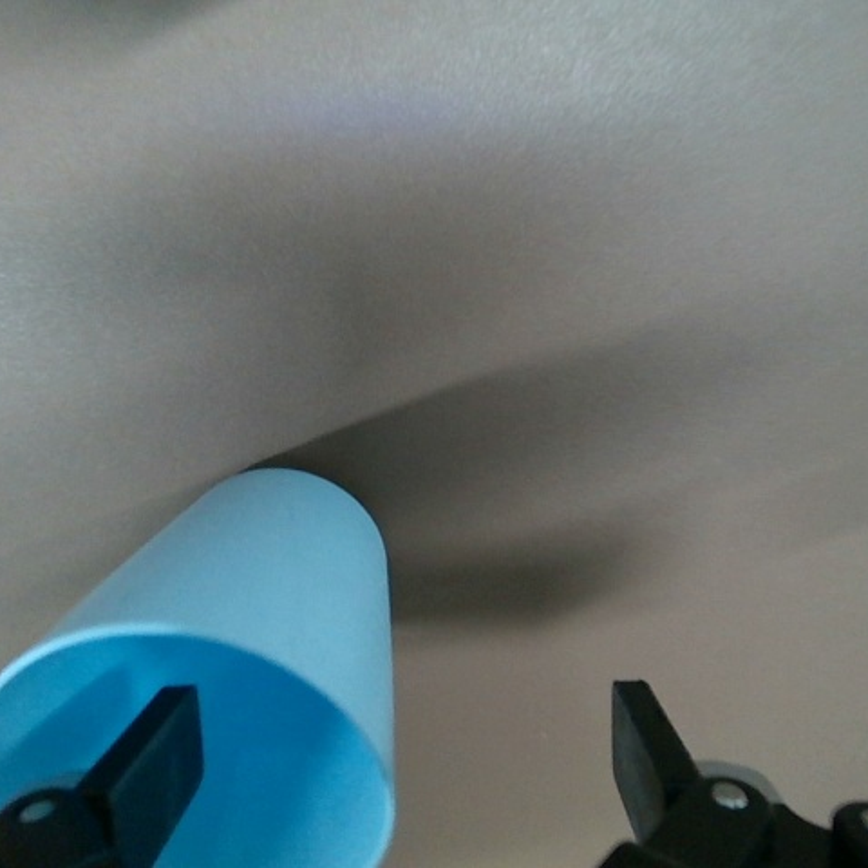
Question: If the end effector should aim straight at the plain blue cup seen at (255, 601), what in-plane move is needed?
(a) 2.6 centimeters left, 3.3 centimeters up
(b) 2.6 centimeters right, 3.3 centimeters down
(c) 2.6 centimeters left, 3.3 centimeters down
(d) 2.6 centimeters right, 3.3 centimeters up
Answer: a

